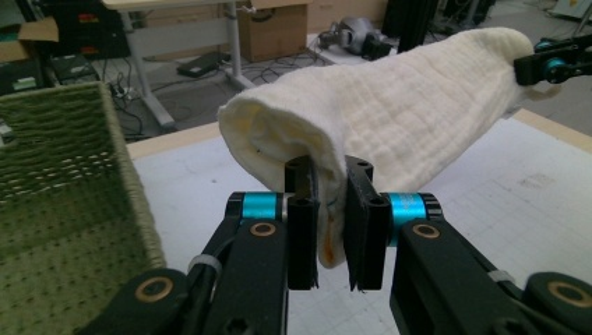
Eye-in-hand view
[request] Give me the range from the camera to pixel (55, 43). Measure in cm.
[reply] 221.5
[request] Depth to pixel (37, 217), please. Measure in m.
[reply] 0.317
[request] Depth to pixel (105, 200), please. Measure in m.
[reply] 0.340
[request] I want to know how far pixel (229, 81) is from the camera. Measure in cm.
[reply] 215.3
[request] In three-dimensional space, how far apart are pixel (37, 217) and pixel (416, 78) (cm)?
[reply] 38.9
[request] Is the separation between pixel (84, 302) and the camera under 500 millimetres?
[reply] Yes.
